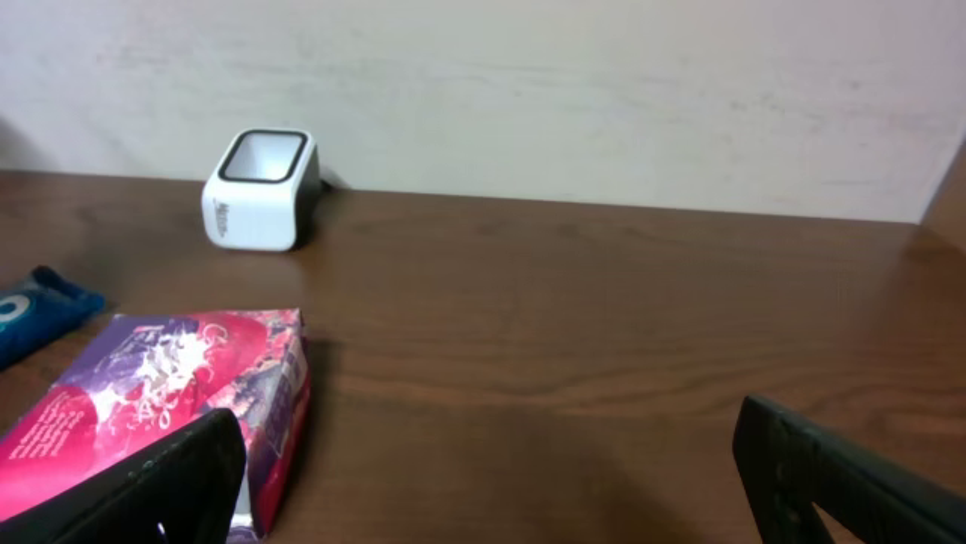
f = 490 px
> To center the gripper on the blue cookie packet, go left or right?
left
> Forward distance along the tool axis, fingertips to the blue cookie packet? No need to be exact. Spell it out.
twenty-three centimetres
